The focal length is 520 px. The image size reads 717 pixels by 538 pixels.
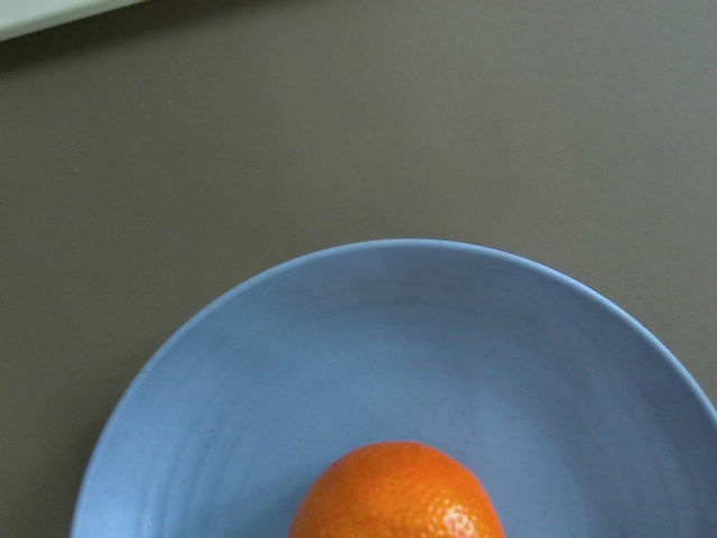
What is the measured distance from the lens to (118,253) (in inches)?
8.21

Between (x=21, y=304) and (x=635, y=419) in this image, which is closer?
(x=635, y=419)

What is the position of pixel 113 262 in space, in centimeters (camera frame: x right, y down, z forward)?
(-9.9, -0.2, 20.9)

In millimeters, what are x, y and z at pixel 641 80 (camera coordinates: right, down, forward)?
(110, -73, 202)

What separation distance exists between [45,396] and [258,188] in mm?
119

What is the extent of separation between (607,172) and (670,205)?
0.027 meters

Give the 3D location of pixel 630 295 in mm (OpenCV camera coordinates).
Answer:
(103, 11, 198)

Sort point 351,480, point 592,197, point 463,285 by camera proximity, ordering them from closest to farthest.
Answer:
point 351,480 < point 463,285 < point 592,197

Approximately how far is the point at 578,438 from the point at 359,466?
8.0 cm

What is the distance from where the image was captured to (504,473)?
18.3 cm

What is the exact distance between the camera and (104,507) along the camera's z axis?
6.69 inches

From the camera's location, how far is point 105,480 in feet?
0.556

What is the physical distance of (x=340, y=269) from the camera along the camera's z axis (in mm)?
175

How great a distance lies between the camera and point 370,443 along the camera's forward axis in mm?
188

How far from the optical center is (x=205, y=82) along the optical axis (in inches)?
8.27

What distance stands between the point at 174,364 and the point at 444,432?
0.097 metres

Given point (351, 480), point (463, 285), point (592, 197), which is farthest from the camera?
point (592, 197)

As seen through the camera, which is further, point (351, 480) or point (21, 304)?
point (21, 304)

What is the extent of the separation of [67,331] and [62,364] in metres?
0.014

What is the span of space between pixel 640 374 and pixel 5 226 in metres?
0.248

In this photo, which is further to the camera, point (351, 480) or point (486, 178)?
point (486, 178)

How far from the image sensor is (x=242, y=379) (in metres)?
0.185

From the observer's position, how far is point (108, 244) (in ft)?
0.686
